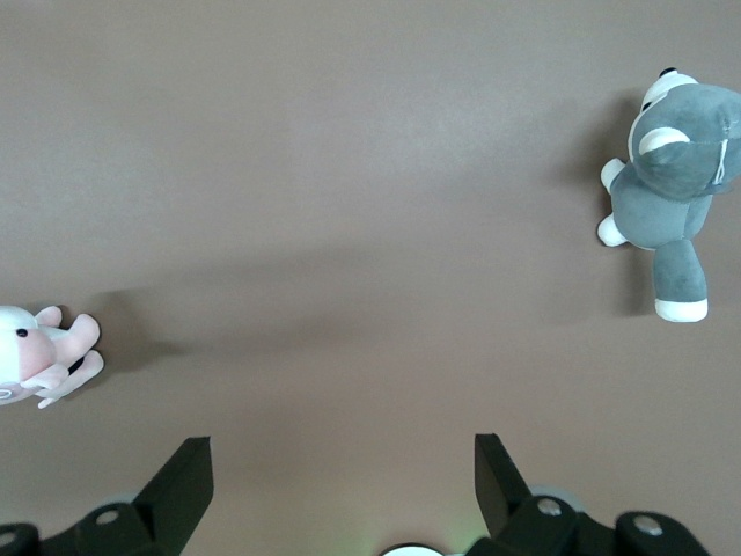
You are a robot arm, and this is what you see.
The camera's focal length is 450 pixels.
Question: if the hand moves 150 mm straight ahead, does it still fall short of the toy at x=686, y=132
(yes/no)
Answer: yes

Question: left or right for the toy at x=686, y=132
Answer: right

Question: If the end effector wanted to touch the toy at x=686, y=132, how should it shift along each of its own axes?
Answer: right by 311 mm / up by 169 mm / forward by 276 mm

